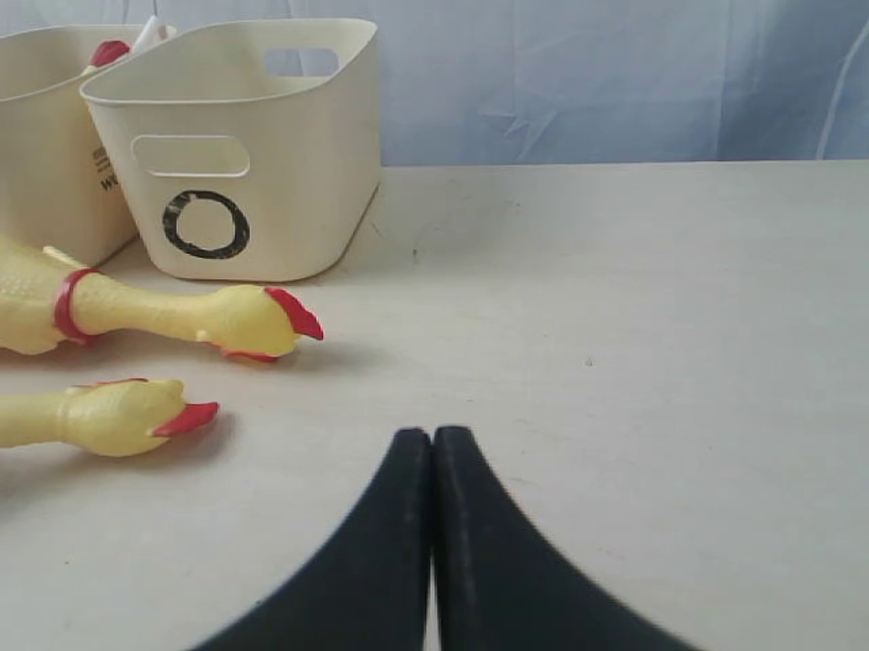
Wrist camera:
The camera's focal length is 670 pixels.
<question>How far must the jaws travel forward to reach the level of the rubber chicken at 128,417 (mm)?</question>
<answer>I'd say 202 millimeters.</answer>
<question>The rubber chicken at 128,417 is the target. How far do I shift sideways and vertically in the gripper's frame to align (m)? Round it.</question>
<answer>Move the gripper 0.15 meters to the left and 0.11 meters down.</answer>
